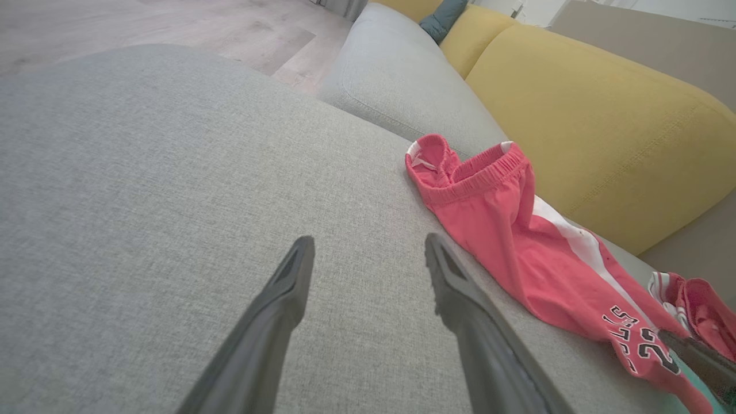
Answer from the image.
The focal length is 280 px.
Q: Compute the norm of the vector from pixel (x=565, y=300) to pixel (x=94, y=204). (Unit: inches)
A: 13.2 inches
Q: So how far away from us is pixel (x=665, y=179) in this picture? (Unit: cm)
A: 55.7 centimeters
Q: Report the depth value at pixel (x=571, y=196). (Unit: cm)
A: 65.4 centimeters
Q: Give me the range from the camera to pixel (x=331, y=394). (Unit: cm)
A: 13.8 centimeters
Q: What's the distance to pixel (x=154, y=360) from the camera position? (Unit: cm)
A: 11.8 centimeters
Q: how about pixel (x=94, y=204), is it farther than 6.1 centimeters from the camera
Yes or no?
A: yes
